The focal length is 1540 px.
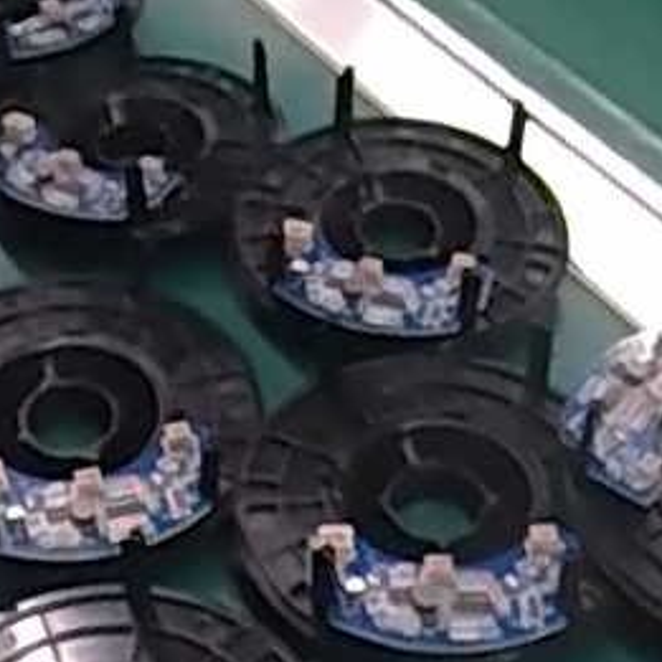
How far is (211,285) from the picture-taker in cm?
48.8

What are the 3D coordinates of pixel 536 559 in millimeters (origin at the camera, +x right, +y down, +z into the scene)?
(49, 54, 373)

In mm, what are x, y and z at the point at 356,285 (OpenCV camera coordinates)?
(7, -13, 447)

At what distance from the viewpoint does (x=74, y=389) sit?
429 mm

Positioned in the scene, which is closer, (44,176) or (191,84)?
(44,176)

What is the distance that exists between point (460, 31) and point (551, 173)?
0.425 ft

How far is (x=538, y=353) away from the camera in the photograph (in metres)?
0.43

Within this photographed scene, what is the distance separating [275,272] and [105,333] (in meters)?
0.06

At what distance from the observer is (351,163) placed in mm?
499

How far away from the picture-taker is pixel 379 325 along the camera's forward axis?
0.44 meters

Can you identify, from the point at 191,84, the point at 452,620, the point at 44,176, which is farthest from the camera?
the point at 191,84

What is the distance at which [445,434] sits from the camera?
418 millimetres

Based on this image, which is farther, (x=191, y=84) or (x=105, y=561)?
(x=191, y=84)

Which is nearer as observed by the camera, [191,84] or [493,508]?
[493,508]

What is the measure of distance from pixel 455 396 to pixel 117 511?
0.324 ft

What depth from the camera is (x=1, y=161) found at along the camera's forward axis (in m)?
0.49

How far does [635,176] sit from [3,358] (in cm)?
22.6

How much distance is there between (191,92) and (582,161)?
13.7 centimetres

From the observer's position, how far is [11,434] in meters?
0.41

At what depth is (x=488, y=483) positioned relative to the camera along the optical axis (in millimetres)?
405

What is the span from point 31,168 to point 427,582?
0.20 m

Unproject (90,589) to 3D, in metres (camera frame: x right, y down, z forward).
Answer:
(-0.058, 0.062, 0.376)

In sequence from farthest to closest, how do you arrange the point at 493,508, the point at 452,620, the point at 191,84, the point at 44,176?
the point at 191,84
the point at 44,176
the point at 493,508
the point at 452,620
